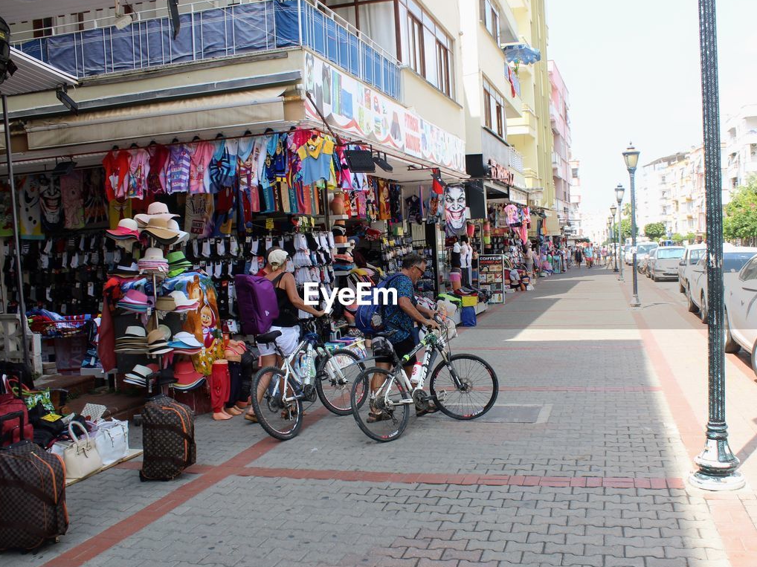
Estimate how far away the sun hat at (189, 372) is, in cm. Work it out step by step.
Edge pixels: (187, 357), (187, 390)
Actual span ≈ 35.1 cm
Span in the image = 390 − 357 = 33 px
Focal length ≈ 700 px
Distance = focal length × actual span ÷ span in the image = 700 × 35.1 ÷ 33 = 744.5 cm
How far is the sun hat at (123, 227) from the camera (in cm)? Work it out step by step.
Edge pixels: (106, 230), (138, 228)
Actual span ≈ 34.5 cm
Span in the image = √((138 − 106)² + (230 − 228)²) = 32 px
Distance = focal length × actual span ÷ span in the image = 700 × 34.5 ÷ 32 = 754.7 cm
